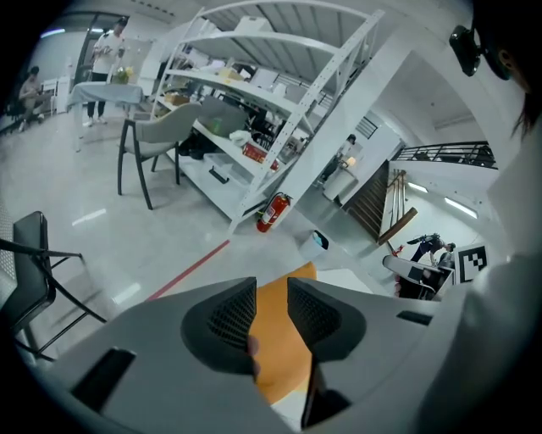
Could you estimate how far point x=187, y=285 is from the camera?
It's about 0.61 metres away.

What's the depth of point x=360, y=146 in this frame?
Around 4.80 metres.

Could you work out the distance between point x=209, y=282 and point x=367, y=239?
Looks like 2.82 metres.

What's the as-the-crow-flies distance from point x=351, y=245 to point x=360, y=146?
Straight line: 5.67 metres.

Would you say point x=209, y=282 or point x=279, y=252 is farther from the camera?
Probably point x=279, y=252.

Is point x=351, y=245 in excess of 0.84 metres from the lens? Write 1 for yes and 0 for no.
1

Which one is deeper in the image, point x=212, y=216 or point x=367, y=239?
Point x=367, y=239 is the more distant one.

